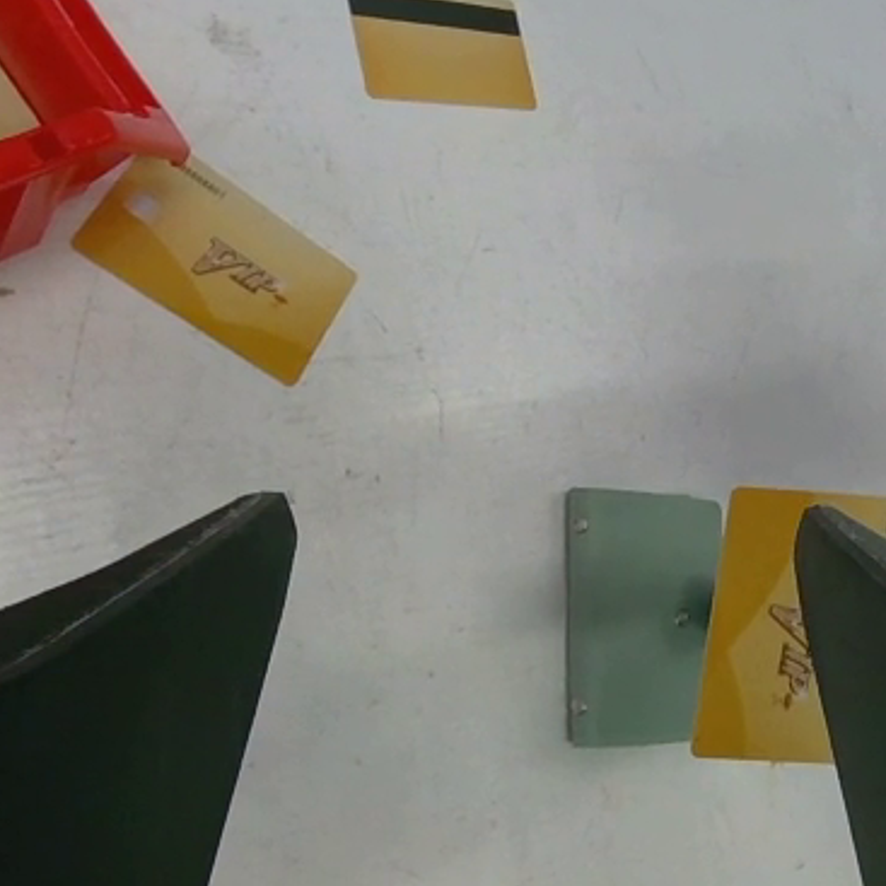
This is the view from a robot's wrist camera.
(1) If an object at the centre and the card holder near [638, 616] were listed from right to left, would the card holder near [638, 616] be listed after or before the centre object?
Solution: Before.
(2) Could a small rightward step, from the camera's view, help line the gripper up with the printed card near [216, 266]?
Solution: No.
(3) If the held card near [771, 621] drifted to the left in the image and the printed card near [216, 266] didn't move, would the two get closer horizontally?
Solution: Yes.
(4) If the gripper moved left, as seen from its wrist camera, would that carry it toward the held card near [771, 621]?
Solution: No.
